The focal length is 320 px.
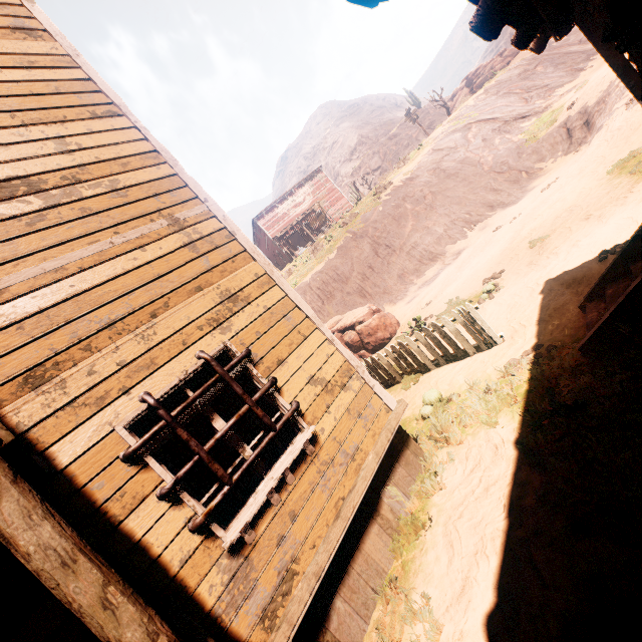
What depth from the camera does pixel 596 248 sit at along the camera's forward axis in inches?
250

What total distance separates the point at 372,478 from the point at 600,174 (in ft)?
38.6

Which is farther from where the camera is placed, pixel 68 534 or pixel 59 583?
pixel 68 534

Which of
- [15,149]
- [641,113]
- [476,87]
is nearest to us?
[15,149]

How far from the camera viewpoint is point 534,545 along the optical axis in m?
2.91

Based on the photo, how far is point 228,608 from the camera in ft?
9.18

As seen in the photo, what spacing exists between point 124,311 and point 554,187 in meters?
15.5

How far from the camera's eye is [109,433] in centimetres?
289

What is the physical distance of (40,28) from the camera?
4.35 metres

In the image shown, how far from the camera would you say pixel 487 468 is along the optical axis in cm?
399

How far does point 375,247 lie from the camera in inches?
751

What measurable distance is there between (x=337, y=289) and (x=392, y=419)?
14644 mm

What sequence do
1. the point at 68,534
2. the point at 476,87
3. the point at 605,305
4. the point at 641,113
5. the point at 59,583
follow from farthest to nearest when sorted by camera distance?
the point at 476,87, the point at 641,113, the point at 605,305, the point at 68,534, the point at 59,583

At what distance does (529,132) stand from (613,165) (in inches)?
453

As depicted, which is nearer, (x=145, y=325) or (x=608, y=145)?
(x=145, y=325)

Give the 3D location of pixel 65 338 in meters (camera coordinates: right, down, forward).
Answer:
(-2.40, 0.16, 3.01)

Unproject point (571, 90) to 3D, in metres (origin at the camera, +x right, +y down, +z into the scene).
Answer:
(14.02, -12.90, 17.98)

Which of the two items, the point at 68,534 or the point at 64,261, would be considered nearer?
the point at 68,534

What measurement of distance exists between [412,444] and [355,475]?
1.28 m

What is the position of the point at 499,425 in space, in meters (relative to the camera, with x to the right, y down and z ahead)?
(2.48, 1.46, 4.47)

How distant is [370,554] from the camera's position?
3.78m

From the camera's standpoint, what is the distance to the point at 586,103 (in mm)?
14820

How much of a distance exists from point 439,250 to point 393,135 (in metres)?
39.5
